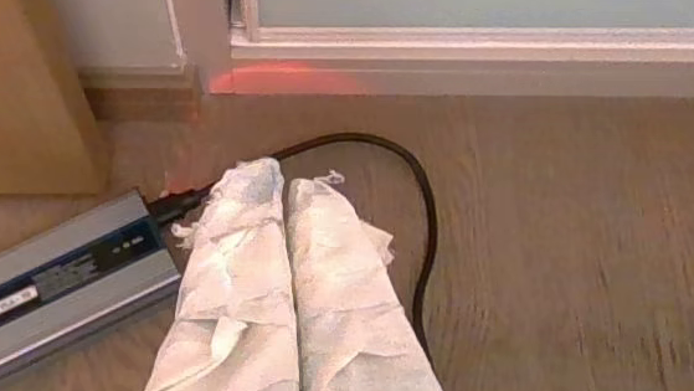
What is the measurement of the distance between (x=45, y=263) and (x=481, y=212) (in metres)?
0.429

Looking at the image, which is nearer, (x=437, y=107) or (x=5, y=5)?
(x=5, y=5)

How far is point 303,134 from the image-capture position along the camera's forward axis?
0.862m

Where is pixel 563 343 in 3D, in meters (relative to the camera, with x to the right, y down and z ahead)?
(0.193, 0.136, 0.781)

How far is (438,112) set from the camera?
88.5cm

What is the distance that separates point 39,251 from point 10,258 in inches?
1.10

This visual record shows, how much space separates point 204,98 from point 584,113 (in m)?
0.397

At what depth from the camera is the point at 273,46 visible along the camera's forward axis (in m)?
0.830

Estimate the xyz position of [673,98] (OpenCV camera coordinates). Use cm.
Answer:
(33.0, -9.9, 91.1)

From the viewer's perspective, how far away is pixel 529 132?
2.890 feet

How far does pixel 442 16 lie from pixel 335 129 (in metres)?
0.154

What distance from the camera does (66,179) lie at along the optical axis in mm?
763

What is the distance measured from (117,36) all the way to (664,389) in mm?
600

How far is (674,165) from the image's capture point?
2.872 feet

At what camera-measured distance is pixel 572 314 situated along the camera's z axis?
0.794 m

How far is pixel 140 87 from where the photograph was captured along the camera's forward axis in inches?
32.53

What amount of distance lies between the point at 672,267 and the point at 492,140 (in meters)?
0.206

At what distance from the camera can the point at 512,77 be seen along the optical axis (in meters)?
0.880

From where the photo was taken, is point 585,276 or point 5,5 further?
point 585,276

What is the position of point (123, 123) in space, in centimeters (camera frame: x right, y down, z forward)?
(-24.5, -8.0, 85.7)
